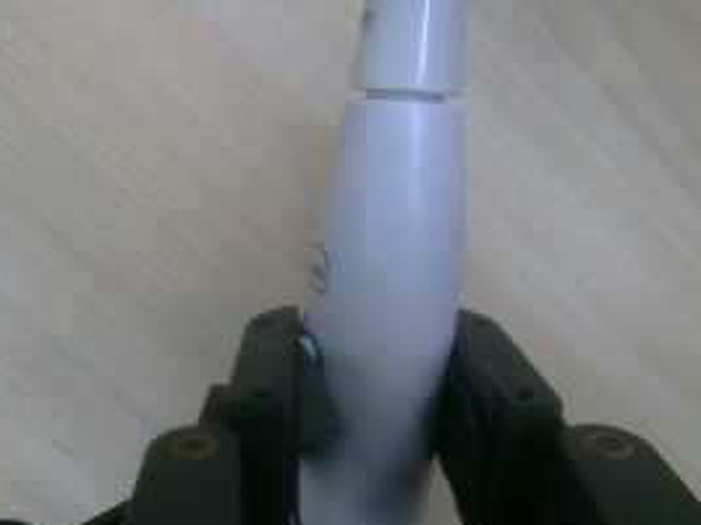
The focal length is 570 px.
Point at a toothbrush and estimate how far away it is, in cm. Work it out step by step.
Position in the image: (388, 249)
Edge pixels: (309, 303), (454, 322)
Size in the image = sqrt((454 - 309)^2 + (322 - 303)^2) = 146 px
Real size: about 2.3 cm
Distance from the camera = focal length * real size / size in the image = 570 * 2.3 / 146 = 9.0 cm
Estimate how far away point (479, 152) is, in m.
0.132
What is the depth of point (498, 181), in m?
0.133
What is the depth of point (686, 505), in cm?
6.0
